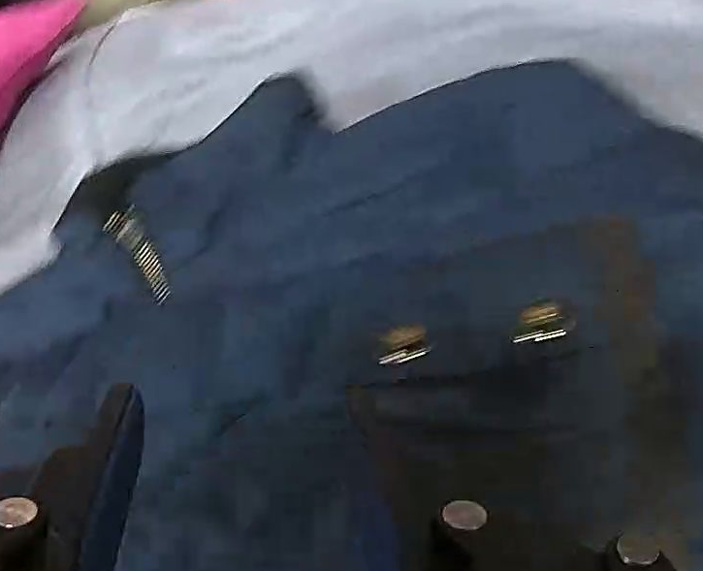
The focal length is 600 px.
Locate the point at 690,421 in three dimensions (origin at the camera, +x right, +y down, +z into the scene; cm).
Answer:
(9.3, 3.7, 14.0)

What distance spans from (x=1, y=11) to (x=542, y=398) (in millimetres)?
1110

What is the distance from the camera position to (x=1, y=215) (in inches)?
21.16

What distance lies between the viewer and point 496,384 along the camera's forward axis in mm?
170

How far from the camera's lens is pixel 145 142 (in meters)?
0.505

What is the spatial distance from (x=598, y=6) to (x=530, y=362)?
0.857ft

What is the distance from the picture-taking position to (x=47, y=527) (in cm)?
7.2

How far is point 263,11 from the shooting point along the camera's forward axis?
1.753 feet

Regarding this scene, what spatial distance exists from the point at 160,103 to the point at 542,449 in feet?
1.557

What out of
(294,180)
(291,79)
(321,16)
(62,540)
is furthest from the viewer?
(321,16)

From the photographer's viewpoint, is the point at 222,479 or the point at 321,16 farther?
the point at 321,16

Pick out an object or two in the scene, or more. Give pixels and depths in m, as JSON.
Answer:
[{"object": "jacket", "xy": [464, 192], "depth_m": 0.243}, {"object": "snaps", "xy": [543, 321], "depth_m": 0.175}]

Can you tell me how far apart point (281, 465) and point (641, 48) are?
0.284m

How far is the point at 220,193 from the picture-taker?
0.306 meters

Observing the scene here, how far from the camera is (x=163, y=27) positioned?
0.567 metres

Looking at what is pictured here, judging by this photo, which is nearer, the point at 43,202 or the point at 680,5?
the point at 680,5

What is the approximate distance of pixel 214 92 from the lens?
49.3 centimetres

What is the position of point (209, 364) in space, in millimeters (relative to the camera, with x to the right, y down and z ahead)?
(-50, 29, 208)
